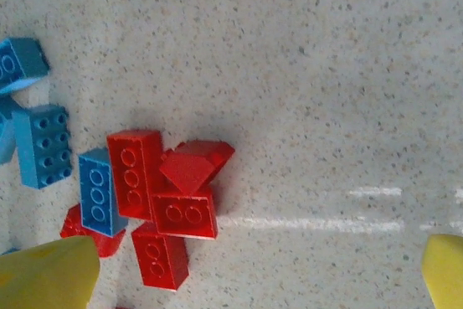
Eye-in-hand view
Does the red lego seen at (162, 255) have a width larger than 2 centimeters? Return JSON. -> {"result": true}
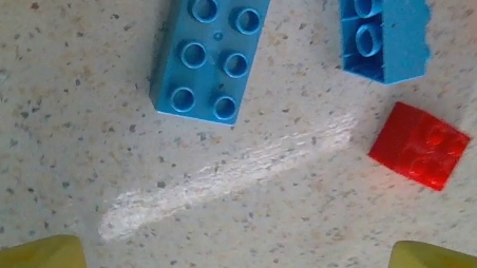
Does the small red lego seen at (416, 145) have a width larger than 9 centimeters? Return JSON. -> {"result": false}
